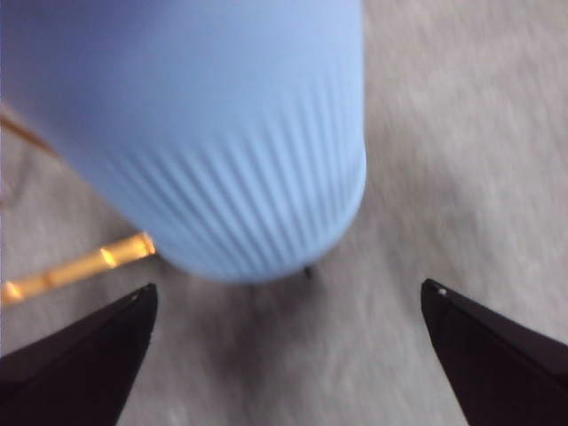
Input: Find the distance between the point at [171, 216] and the camera.
(A) 54mm (B) 18mm (C) 31mm (D) 92mm
Output: (D) 92mm
Input: Which lies at a shorter distance from the camera: the point at [351, 391] or the cup near [204, 133]?
(A) the cup near [204, 133] (B) the point at [351, 391]
Output: (A) the cup near [204, 133]
Input: distance from camera to the point at [515, 178]?
(A) 321mm (B) 186mm
Output: (B) 186mm
Input: Which one is closer up, the point at [293, 359] or the point at [406, 149]?
(A) the point at [406, 149] (B) the point at [293, 359]
Output: (B) the point at [293, 359]
Input: How long would a straight line from the point at [127, 145] to the cup near [204, 133] be, in mm?
Output: 14mm.
Input: Depth of the point at [163, 81] from the viewer?
(A) 90mm (B) 61mm
Output: (B) 61mm
Input: Does the gap between the lens and the point at [127, 145] exceed 200mm?
(A) No (B) Yes
Output: (A) No
Input: Find the real distance, not the image one, between the point at [293, 359] and the point at [515, 178].
(A) 128mm (B) 183mm (C) 90mm
Output: (A) 128mm
